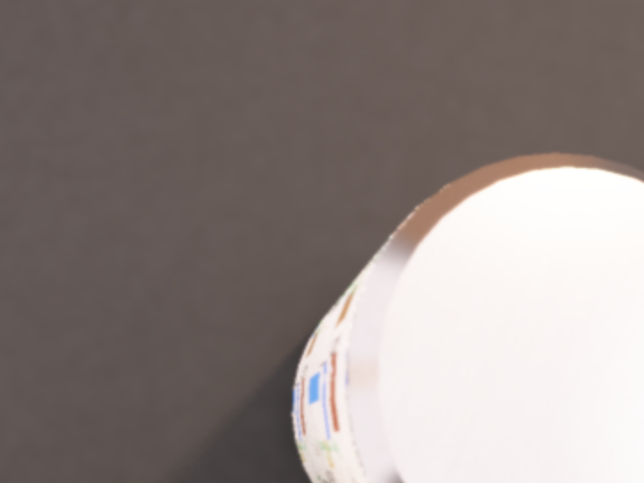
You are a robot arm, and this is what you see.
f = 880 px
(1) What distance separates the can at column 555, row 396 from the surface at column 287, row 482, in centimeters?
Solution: about 11.6 centimeters
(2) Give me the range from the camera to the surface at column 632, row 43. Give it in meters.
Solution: about 0.270 meters
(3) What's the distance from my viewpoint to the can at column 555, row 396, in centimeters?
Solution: about 13.0 centimeters
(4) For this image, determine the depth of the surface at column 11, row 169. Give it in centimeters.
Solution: about 24.0 centimeters
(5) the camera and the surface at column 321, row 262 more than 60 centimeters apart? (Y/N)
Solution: N
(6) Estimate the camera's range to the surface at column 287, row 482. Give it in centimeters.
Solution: about 23.0 centimeters
